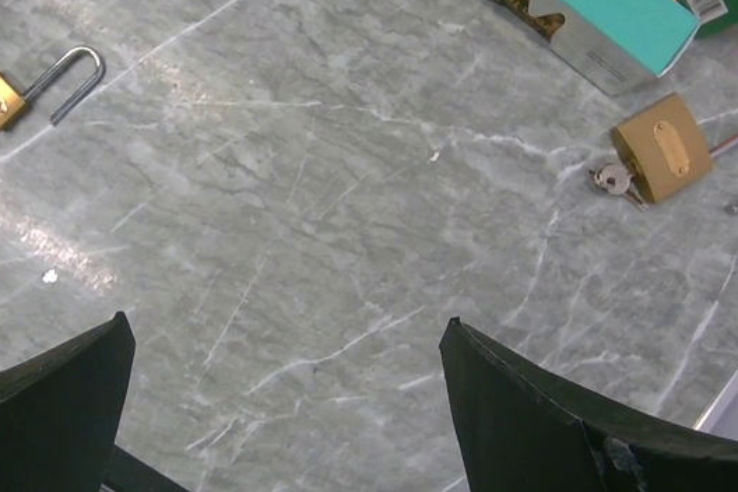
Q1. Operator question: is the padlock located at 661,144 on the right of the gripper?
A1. Yes.

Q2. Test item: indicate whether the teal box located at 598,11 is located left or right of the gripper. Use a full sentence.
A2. The lateral correction needed for the teal box located at 598,11 is to the right.

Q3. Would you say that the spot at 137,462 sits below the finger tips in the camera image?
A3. Yes.

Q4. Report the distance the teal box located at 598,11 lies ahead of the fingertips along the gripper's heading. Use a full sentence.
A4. The forward distance from the fingertips along the gripper's axis to the teal box located at 598,11 is 23.1 centimetres.

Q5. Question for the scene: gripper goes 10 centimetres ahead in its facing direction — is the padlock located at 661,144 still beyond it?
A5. Yes.

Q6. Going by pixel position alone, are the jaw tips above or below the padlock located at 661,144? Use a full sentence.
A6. In the picture, the jaw tips are below the padlock located at 661,144.

